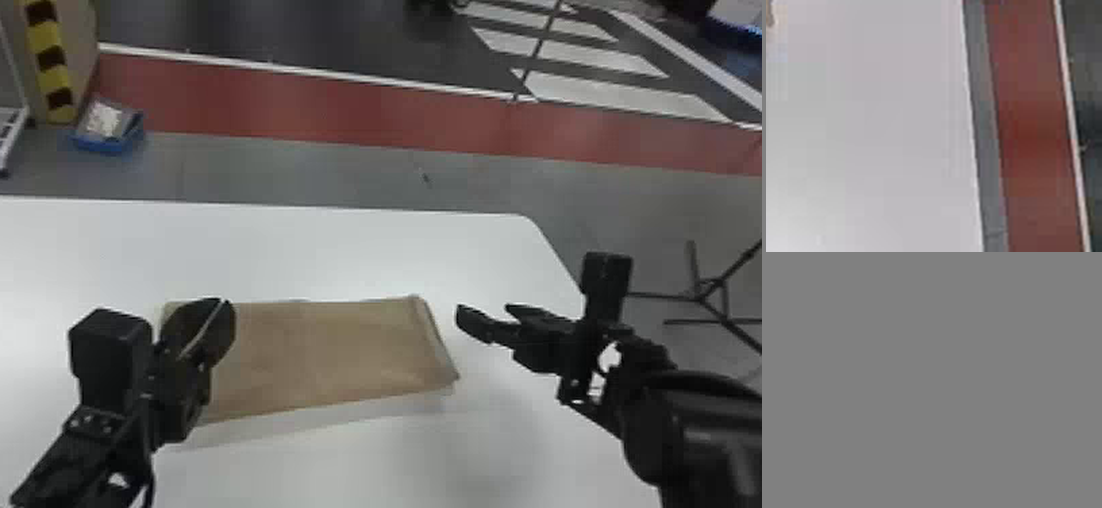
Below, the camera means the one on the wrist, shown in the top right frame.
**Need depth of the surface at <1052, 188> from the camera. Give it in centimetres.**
Approximately 282.0cm

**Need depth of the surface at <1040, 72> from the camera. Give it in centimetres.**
Approximately 286.2cm

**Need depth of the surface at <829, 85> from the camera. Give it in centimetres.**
Approximately 35.1cm

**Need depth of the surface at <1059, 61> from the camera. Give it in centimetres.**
Approximately 311.3cm

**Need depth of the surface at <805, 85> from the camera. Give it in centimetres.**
Approximately 33.4cm

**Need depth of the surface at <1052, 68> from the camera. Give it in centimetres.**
Approximately 299.9cm

